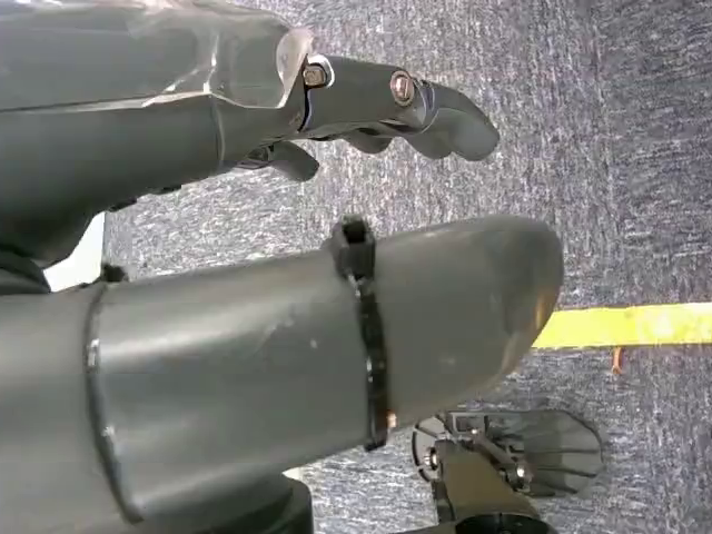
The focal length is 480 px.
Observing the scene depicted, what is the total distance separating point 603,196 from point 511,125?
15.3 cm

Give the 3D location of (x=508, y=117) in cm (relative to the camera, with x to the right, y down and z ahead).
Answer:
(20.3, -19.8, 62.3)

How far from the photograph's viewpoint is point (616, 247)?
533mm

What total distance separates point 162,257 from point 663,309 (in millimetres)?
822

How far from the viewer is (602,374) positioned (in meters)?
0.52

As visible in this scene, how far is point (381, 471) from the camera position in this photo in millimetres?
654

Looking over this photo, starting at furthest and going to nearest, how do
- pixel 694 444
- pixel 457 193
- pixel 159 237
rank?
pixel 159 237, pixel 457 193, pixel 694 444

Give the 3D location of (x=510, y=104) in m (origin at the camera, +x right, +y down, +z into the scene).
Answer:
(0.205, -0.217, 0.625)

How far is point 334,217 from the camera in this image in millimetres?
741

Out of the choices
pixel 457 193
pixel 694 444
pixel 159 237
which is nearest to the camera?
pixel 694 444

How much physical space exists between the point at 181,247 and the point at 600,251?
70.6 centimetres

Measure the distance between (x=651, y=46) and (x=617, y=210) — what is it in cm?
20.1

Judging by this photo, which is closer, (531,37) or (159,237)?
(531,37)

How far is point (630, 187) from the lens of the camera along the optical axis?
1.752 ft

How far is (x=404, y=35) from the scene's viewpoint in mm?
726

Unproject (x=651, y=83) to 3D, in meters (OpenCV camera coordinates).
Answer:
(0.345, -0.214, 0.538)

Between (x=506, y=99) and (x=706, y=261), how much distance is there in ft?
1.02

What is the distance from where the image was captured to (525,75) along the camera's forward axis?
0.62 m

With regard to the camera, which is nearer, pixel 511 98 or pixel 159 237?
pixel 511 98

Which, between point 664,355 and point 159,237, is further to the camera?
point 159,237

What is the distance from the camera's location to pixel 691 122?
0.51 metres

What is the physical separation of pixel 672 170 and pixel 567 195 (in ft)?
0.37

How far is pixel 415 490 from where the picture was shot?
2.046ft
